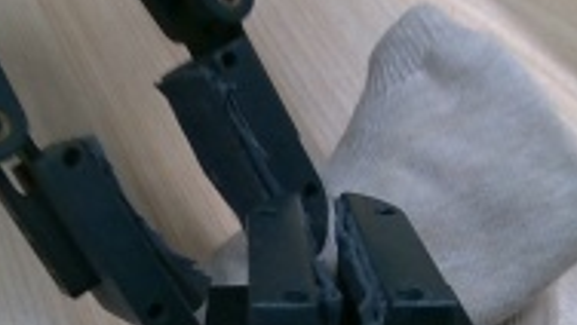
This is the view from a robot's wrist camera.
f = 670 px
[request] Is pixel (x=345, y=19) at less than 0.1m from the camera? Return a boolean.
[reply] False
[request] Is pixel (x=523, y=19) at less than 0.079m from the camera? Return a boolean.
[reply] False
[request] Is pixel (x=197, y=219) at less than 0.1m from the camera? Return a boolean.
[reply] False
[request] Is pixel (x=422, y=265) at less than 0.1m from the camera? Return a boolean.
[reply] True
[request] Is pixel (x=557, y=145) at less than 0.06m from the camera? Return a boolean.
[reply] False
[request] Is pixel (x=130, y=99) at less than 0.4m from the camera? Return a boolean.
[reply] True
